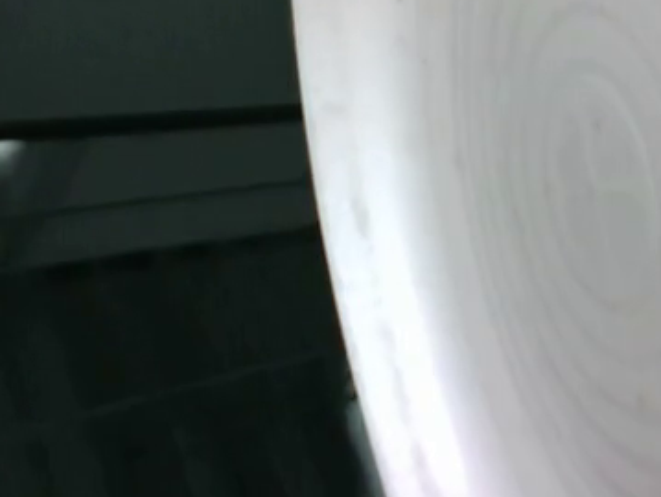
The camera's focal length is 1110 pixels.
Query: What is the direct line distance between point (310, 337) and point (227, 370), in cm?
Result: That's roughly 4 cm.
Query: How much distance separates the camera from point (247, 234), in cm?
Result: About 52 cm from the camera.
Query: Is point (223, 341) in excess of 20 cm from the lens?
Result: Yes.
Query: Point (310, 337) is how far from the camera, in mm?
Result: Depth: 502 mm.
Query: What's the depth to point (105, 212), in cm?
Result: It's about 50 cm away.
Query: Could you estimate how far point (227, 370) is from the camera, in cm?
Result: That's 48 cm.
